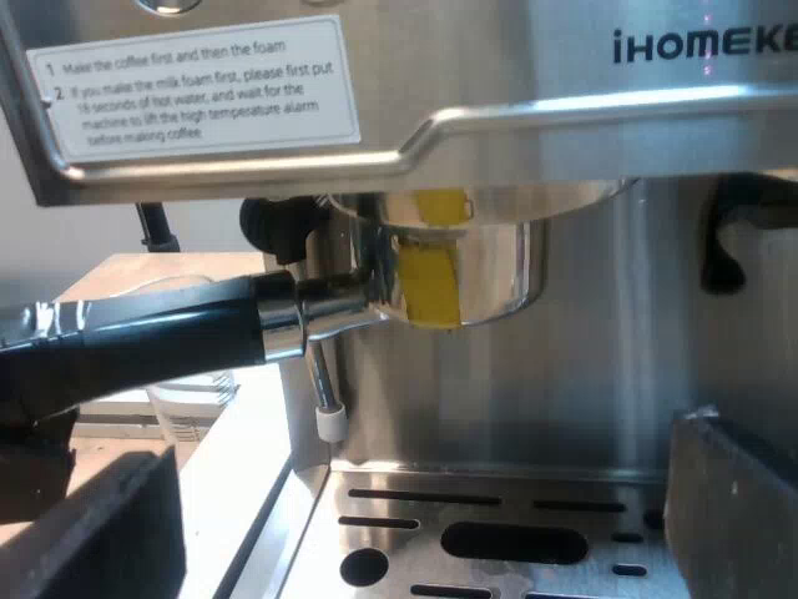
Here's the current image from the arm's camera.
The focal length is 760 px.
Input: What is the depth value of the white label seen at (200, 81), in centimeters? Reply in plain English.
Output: Measured from the camera, the white label seen at (200, 81) is 16.0 cm away.
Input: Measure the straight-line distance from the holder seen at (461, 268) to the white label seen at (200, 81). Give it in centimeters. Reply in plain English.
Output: The estimated distance from the white label seen at (200, 81) to the holder seen at (461, 268) is 9.1 cm.
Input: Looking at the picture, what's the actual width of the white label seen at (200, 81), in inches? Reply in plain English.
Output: To grasp the white label seen at (200, 81), the gripper must open about 1.0 in.
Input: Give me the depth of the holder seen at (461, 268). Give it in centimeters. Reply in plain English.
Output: Seen from the camera, the holder seen at (461, 268) lies at a depth of 21.9 cm.
